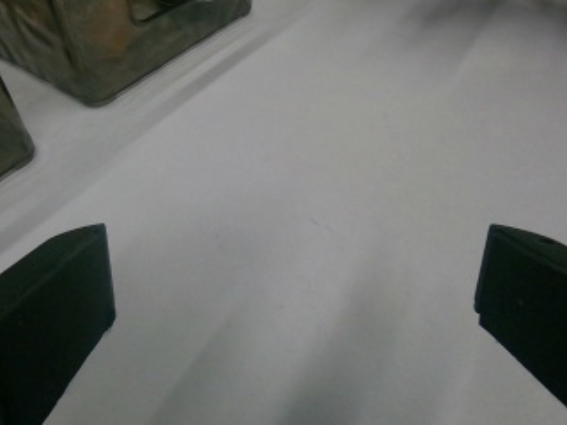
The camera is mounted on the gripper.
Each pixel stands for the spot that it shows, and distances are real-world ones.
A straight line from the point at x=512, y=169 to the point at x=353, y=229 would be 10 cm long.
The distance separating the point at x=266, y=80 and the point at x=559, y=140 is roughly 17 cm.
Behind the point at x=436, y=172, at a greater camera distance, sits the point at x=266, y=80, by 3 cm.
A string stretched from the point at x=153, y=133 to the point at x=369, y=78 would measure 14 cm.
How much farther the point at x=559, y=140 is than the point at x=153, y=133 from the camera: 3 cm.
